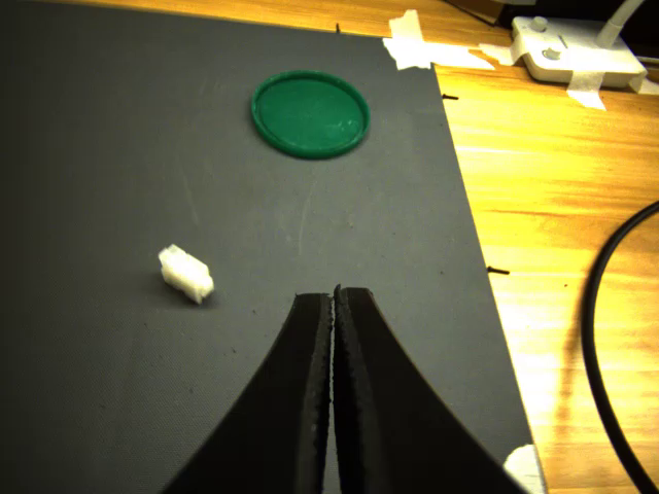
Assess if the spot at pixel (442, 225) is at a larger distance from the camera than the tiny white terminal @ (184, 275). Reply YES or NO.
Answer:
YES
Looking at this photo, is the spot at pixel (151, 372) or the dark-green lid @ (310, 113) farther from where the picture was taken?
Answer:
The more distant is the dark-green lid @ (310, 113).
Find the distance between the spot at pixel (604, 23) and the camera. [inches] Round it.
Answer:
I'd estimate 20 in.
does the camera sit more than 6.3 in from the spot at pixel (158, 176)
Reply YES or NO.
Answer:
YES
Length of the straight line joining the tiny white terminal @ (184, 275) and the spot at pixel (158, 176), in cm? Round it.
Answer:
Just about 10 cm.
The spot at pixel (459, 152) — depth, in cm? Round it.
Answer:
Close to 41 cm.
